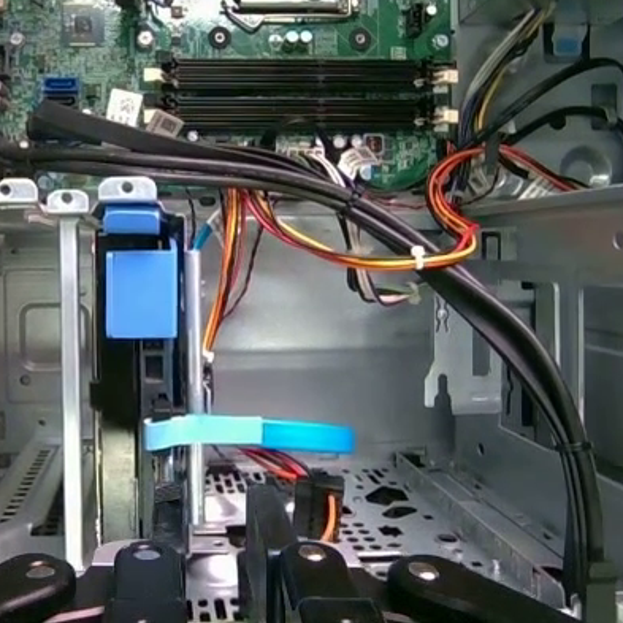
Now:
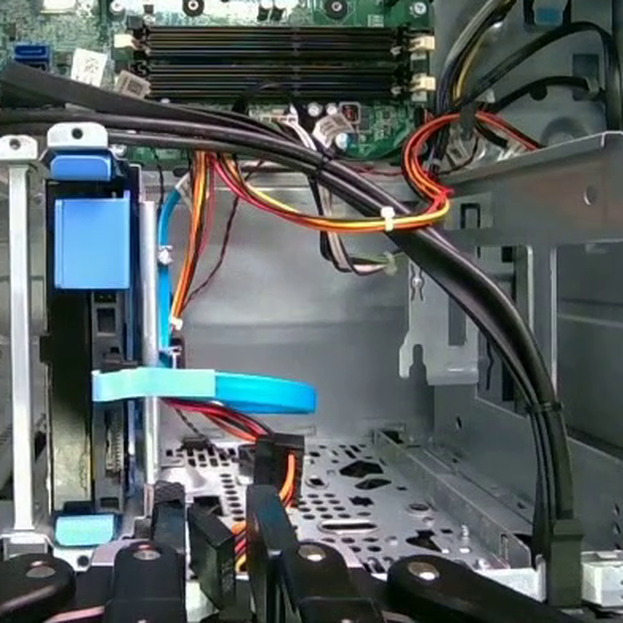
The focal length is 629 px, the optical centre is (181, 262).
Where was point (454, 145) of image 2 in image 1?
[474, 174]
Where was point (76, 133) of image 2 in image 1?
[126, 187]
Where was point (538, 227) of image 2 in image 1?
[565, 265]
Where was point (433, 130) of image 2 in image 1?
[456, 163]
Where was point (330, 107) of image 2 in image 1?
[355, 138]
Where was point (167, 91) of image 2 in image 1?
[194, 122]
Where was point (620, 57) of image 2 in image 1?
out of view
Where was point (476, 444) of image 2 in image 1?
[499, 472]
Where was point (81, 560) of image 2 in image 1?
hidden
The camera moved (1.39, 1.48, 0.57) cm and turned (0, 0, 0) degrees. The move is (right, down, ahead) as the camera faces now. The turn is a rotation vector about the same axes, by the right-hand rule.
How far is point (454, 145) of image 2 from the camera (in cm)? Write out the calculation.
Match in image 1: (474, 174)
Lens distortion: small
Corrected for the turn = (474, 174) rotated by (0, 0, 0) degrees = (474, 174)
Parallax in y = 174 - 145 = 29 px
Pixels from centre = 174 - 262 = -88 px
Depth = (focal length * move down - pixels from centre * move ahead) / parallax = (629 * 1.48 - (-88) * 0.57) / 29 = (930.92 - (-50.16)) / 29 = 981.08 / 29 = 33.8 cm
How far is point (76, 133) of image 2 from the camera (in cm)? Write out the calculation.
Match in image 1: (126, 187)
Lens distortion: small
Corrected for the turn = (126, 187) rotated by (0, 0, 0) degrees = (126, 187)
Parallax in y = 187 - 133 = 54 px
Pixels from centre = 187 - 262 = -75 px
Depth = (focal length * move down - pixels from centre * move ahead) / parallax = (629 * 1.48 - (-75) * 0.57) / 54 = (930.92 - (-42.75)) / 54 = 973.67 / 54 = 18.0 cm
